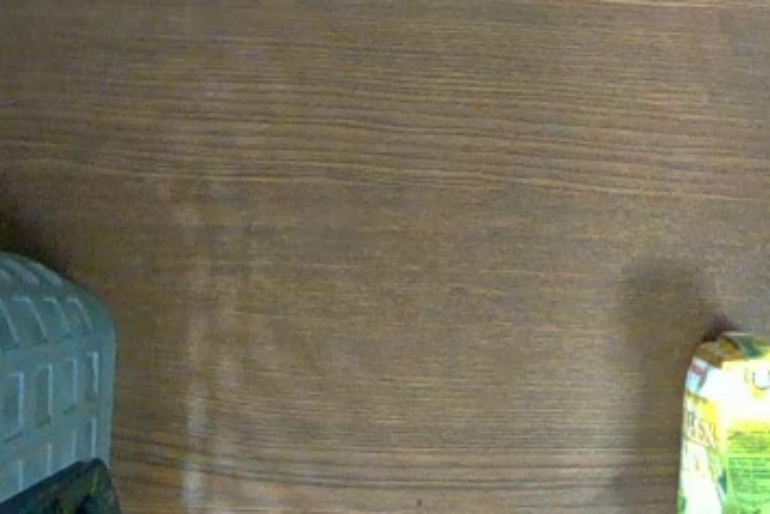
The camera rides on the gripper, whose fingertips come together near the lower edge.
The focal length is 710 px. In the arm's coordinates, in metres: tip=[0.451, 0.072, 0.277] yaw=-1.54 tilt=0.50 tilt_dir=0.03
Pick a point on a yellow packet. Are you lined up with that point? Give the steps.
Yellow packet: pixel (740, 443)
Where the gripper would land: (467, 332)
Gap right in the picture ≈ 0.127 m
Gap up in the picture ≈ -0.045 m
Picture right, in the arm's axes = (cos(yaw), sin(yaw)) = (cos(-1.54), sin(-1.54)) = (0.031, -1.000)
Picture up, in the arm's axes = (-sin(yaw), cos(yaw)) = (1.000, 0.031)
Move = gap right · picture right + gap up · picture up = 0.127 · (0.031, -1.000) + (-0.045) · (1.000, 0.031) = (-0.041, -0.128) m
New position = tip + move = (0.451, 0.072) + (-0.041, -0.128) = (0.410, -0.056) m
Length of the move = √((-0.041)² + (-0.128)²) = 0.134 m
Lined up (within 0.02 m)? 0.134 ≥ 0.02, so no
